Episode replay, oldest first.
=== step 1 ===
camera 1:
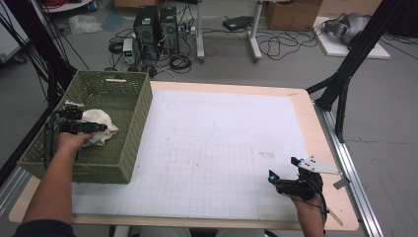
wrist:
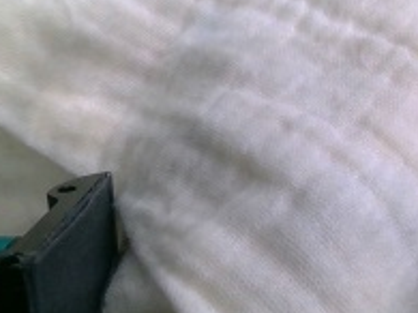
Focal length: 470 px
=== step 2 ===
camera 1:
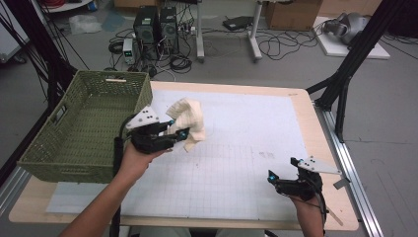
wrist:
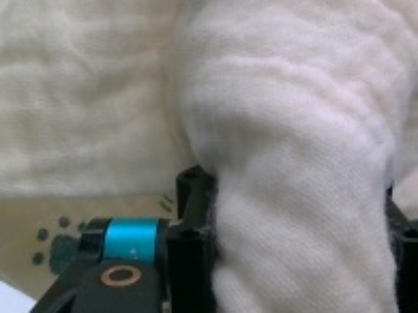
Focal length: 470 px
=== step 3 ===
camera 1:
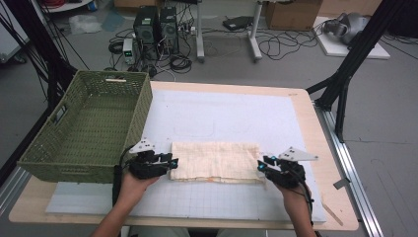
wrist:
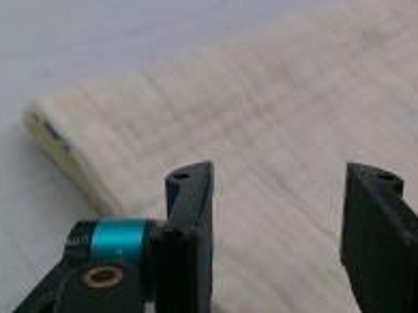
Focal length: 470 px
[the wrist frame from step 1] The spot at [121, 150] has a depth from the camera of 0.115m.
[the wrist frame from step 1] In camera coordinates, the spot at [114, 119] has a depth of 0.121m.
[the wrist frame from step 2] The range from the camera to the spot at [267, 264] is 0.075m.
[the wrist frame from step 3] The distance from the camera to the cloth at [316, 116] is 0.206m.
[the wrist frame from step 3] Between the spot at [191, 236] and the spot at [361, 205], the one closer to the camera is the spot at [191, 236].
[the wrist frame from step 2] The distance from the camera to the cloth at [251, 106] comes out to 0.086m.
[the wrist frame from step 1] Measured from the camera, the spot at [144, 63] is 0.124m away.
